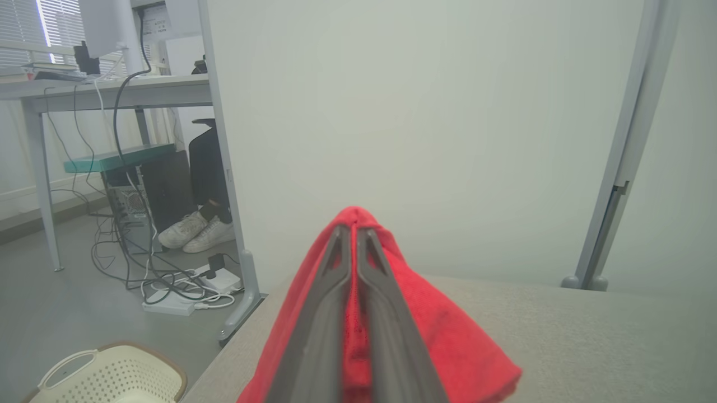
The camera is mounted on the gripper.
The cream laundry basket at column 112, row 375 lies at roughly 25 inches from the camera.
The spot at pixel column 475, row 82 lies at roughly 24 inches from the camera.
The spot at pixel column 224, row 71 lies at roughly 27 inches from the camera.
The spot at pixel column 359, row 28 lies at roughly 24 inches from the camera.
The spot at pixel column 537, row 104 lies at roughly 24 inches from the camera.
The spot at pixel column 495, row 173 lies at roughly 26 inches from the camera.
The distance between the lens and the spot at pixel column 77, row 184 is 76 inches.
